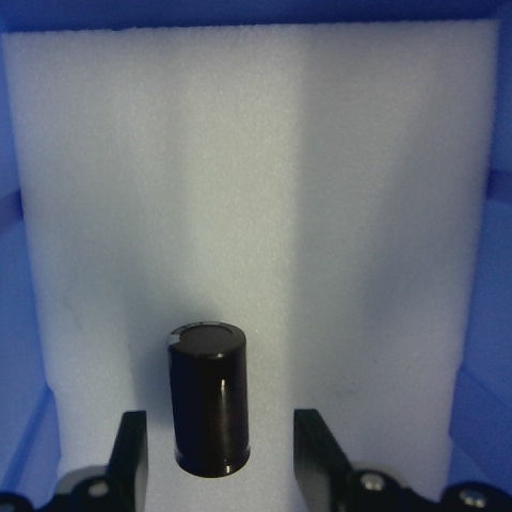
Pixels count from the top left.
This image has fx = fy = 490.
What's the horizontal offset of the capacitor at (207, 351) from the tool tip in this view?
0.3 cm left
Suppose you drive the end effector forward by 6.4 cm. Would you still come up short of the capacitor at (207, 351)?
no
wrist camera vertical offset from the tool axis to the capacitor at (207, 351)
2.0 cm up
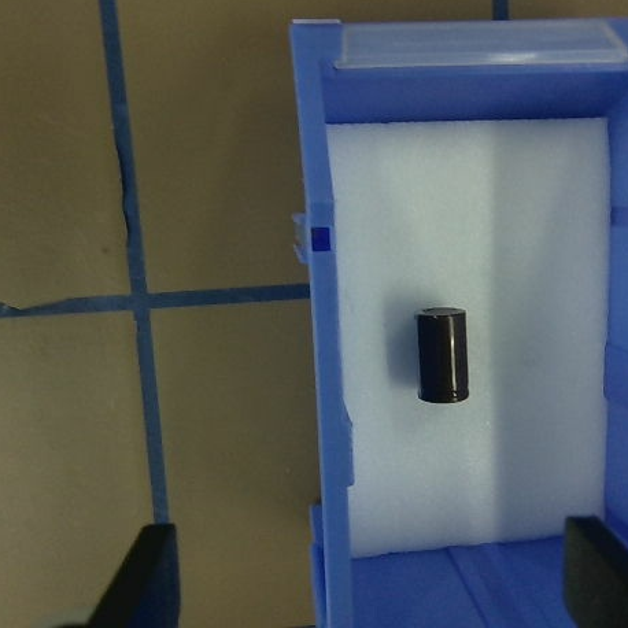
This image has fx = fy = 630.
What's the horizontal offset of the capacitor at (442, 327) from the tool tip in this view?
6.1 cm right
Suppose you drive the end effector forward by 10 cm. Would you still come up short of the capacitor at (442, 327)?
yes
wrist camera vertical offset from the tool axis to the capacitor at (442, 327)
2.2 cm up
